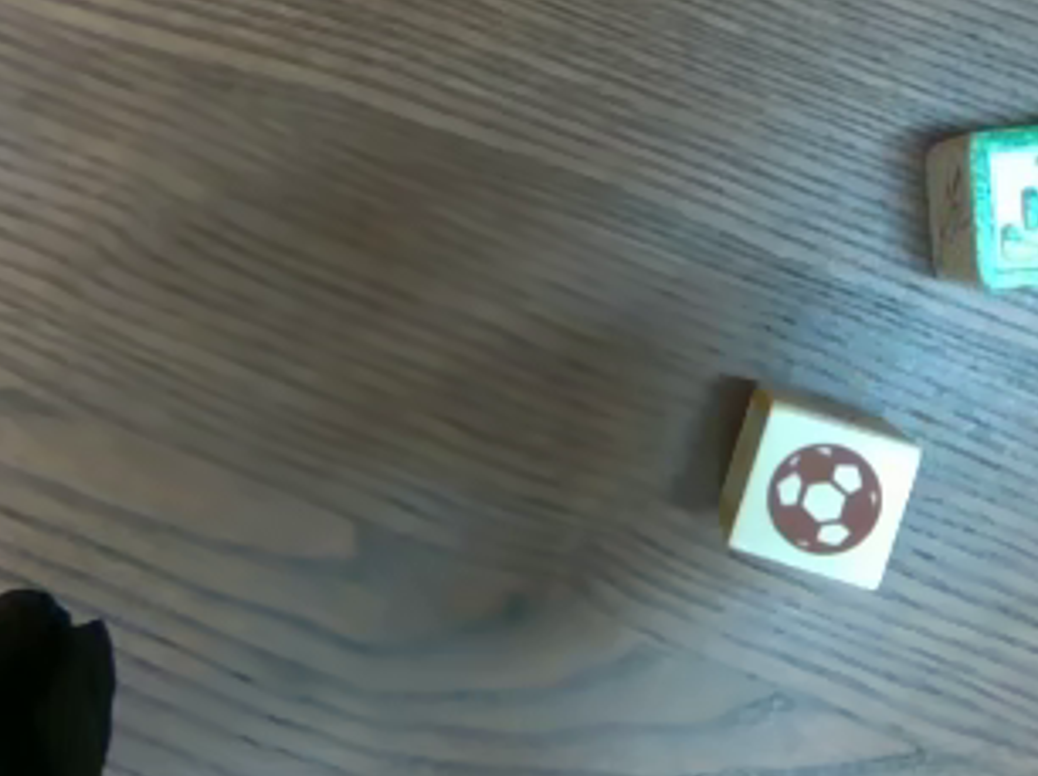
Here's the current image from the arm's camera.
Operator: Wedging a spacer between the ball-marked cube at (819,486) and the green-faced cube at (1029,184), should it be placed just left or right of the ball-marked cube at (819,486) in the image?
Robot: right
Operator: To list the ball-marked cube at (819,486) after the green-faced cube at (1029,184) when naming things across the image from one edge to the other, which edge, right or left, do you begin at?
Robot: right
